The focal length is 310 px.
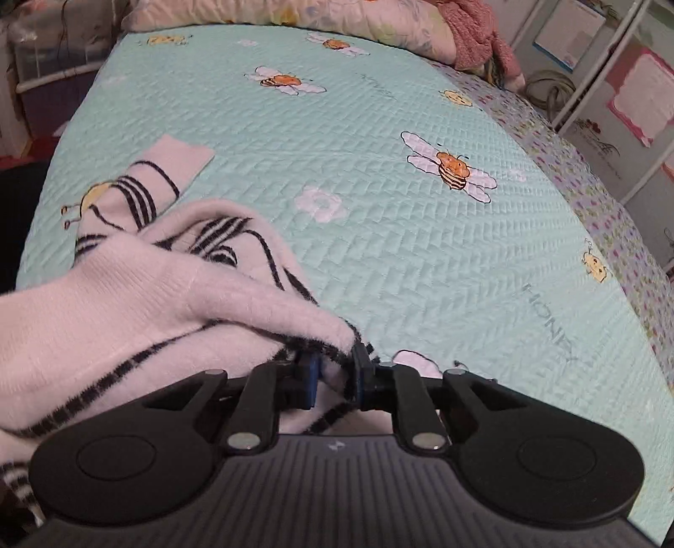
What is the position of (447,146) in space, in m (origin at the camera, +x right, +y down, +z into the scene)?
(0.190, -0.227, 0.499)

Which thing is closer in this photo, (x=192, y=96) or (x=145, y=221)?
(x=145, y=221)

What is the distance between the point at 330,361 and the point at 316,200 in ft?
0.73

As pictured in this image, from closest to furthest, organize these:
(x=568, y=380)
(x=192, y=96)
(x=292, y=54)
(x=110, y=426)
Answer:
(x=110, y=426)
(x=568, y=380)
(x=192, y=96)
(x=292, y=54)

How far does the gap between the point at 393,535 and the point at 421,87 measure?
84.6cm

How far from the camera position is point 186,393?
7.7 cm

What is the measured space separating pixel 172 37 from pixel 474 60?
1.13 metres

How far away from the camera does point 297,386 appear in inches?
3.62

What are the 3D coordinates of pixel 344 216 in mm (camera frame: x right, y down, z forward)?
(4, -60, 313)

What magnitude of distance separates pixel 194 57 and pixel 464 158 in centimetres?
55.0

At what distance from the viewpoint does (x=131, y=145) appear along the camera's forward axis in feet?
0.92

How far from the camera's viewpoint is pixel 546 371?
28.6 centimetres

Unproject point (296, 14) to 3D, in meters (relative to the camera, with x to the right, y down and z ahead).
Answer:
(-0.126, -0.744, 0.661)

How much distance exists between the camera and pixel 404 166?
0.41 meters

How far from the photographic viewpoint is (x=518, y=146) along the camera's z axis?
2.218ft

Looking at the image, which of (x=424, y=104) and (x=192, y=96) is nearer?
(x=192, y=96)

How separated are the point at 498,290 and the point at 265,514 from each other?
34.9 cm

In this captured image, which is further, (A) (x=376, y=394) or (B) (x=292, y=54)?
(B) (x=292, y=54)

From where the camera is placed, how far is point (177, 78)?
392 millimetres

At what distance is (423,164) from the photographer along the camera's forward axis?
42.7 cm

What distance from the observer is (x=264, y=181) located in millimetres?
306

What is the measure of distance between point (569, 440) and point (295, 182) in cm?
31.9

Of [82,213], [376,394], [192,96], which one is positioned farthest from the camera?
[192,96]
